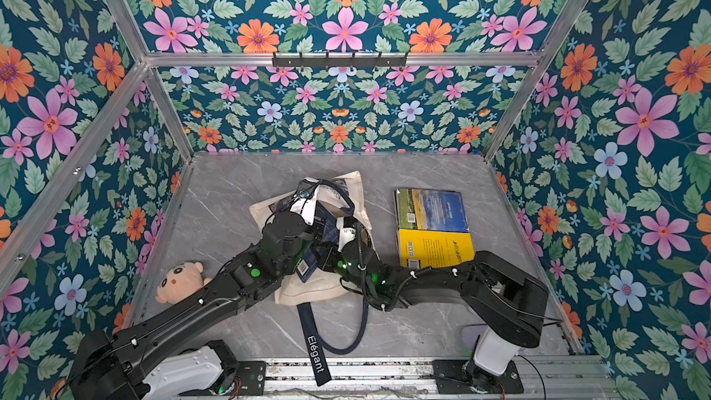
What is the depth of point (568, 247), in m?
0.888
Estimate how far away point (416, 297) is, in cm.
59.7
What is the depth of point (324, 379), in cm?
74.7
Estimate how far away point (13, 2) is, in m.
0.576
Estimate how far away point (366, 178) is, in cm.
115.9
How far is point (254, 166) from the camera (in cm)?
119.5
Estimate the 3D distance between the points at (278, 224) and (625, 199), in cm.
78.9
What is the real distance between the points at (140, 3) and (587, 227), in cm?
132.1
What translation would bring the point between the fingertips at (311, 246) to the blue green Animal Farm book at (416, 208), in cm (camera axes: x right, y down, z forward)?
32.5, -9.2, 14.3
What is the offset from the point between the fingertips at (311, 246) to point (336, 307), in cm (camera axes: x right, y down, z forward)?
6.7, 17.1, 1.2
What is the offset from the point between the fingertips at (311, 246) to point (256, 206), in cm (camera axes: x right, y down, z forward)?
-16.1, -10.5, 5.4
